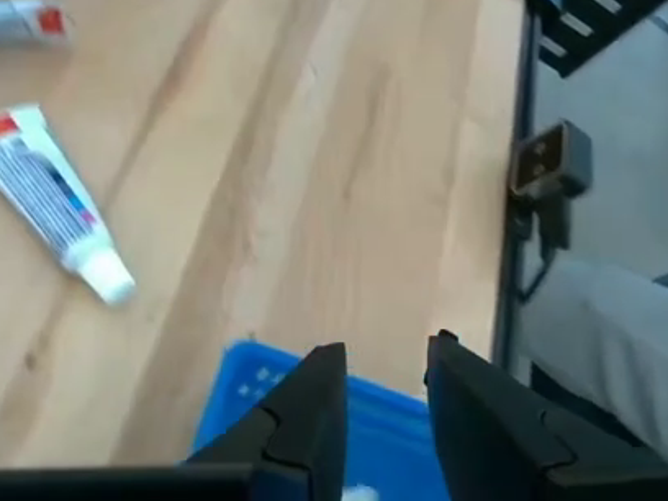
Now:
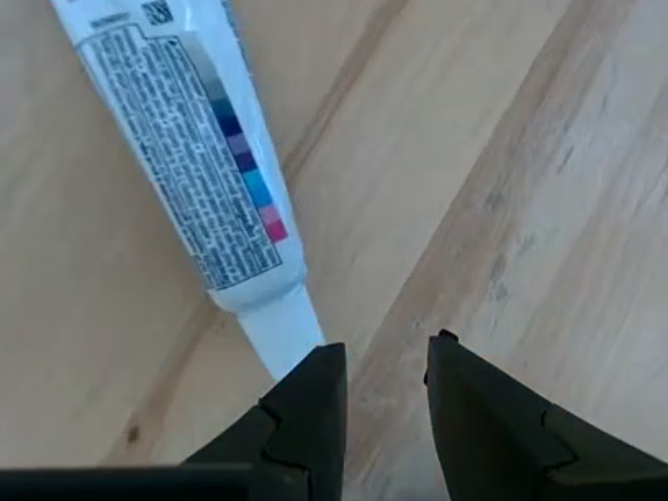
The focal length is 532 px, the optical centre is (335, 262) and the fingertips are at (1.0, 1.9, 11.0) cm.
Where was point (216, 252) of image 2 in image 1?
[58, 232]
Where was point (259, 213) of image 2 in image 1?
[80, 214]
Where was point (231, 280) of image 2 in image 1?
[68, 244]
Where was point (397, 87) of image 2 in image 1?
[155, 164]
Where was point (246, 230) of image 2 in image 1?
[73, 220]
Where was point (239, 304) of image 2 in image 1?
[76, 260]
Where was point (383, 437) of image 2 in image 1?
[197, 356]
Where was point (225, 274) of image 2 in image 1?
[65, 243]
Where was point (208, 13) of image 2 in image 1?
[44, 142]
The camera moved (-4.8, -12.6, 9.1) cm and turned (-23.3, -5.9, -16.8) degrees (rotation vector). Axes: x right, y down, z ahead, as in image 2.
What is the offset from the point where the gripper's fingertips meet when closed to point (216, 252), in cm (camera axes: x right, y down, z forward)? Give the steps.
Same point in image 1: (58, 232)
Lens distortion: small
With the camera's turn undone = (58, 232) rotated by (23.3, 5.9, 16.8) degrees = (146, -77)
Shift in y = -77 − 252 = -329 px
Pixels from centre = -77 − 262 = -339 px
Depth = (focal length × move down − pixels from centre × move ahead) ÷ shift = (532 × (-12.6) − (-339) × 9.1) ÷ (-329) = (-6703.2 − (-3084.9)) ÷ (-329) = -3618.3 ÷ (-329) = 11.0 cm
Right of the camera = (x − centre x) × depth ÷ focal length = (216 − 335) × 11.0 ÷ 532 = -2.5 cm
Down from the camera = (y − centre y) × depth ÷ focal length = (252 − 262) × 11.0 ÷ 532 = -0.2 cm
Offset = (right, down, depth) − fingertips = (-2.5, -0.2, 11.0) − (1.0, 1.9, 11.0) = (-3.5, -2.1, 0.0) cm
Would the fingertips close on that exact spot? no
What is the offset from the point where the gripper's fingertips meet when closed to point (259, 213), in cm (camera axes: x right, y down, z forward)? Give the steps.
Same point in image 1: (80, 214)
Lens distortion: small
With the camera's turn undone = (80, 214) rotated by (23.3, 5.9, 16.8) degrees = (171, -93)
Shift in y = -93 − 213 = -306 px
Pixels from centre = -93 − 262 = -355 px
Depth = (focal length × move down − pixels from centre × move ahead) ÷ shift = (532 × (-12.6) − (-355) × 9.1) ÷ (-306) = (-6703.2 − (-3230.5)) ÷ (-306) = -3472.7 ÷ (-306) = 11.3 cm
Right of the camera = (x − centre x) × depth ÷ focal length = (259 − 335) × 11.3 ÷ 532 = -1.6 cm
Down from the camera = (y − centre y) × depth ÷ focal length = (213 − 262) × 11.3 ÷ 532 = -1.0 cm
Offset = (right, down, depth) − fingertips = (-1.6, -1.0, 11.3) − (1.0, 1.9, 11.0) = (-2.6, -2.9, 0.3) cm
Would the fingertips close on that exact spot? no
